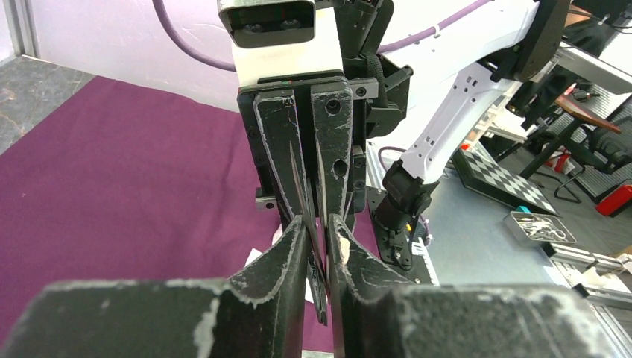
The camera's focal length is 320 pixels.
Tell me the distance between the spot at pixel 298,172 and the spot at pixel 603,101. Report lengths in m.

4.457 m

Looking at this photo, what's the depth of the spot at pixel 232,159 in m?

0.626 m

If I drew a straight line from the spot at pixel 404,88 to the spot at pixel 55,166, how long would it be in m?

0.504 m

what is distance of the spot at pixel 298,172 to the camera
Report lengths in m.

0.174 m

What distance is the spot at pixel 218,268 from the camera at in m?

0.446 m

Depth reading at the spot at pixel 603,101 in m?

3.374 m

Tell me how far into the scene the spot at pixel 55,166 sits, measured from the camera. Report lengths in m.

0.470 m

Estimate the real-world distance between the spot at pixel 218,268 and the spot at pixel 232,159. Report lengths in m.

0.245 m

